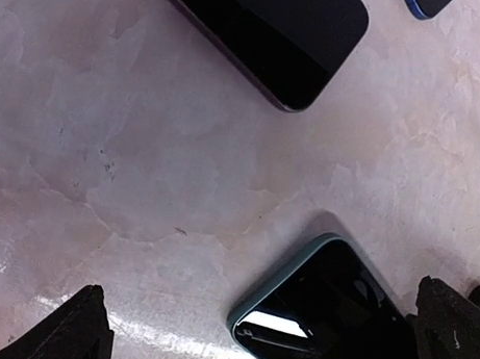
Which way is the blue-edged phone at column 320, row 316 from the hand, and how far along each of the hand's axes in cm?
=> right: 3.1 cm, down: 7.3 cm, forward: 4.4 cm
